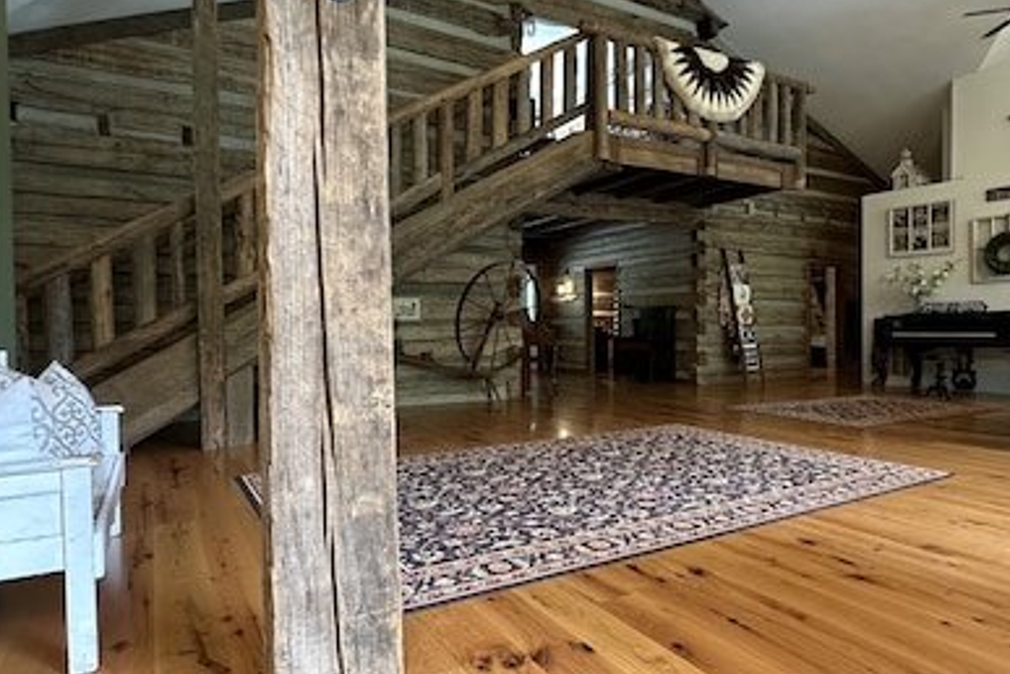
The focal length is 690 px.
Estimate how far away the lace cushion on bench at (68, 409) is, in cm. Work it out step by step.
Edge pixels: (58, 362), (58, 458)
Physical size ≈ 26.2 cm
Size in pixels = 458 - 362 = 96 px
Distance = focal length × physical size / size in pixels = 690 × 26.2 / 96 = 188.3 cm
